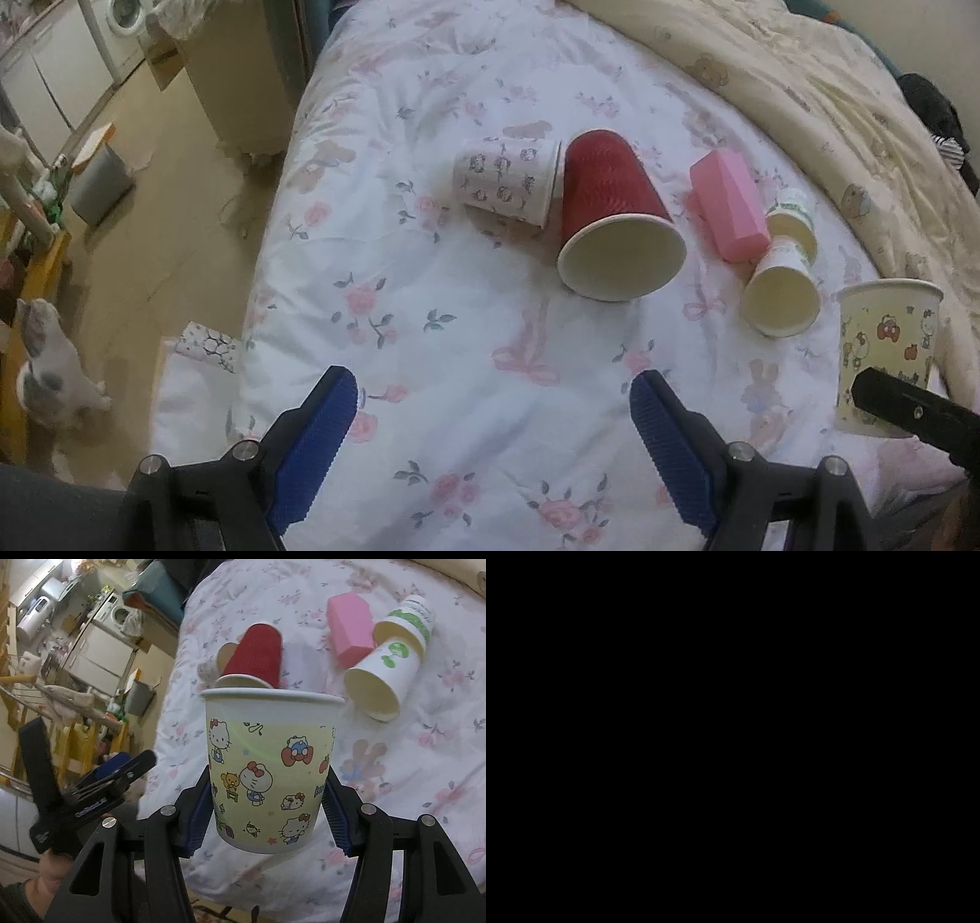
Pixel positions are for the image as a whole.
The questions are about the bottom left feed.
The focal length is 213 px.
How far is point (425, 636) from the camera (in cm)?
18.0
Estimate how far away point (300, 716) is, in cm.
7.5
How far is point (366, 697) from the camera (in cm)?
21.1
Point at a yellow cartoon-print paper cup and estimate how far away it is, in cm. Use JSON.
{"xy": [270, 767], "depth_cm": 7.6}
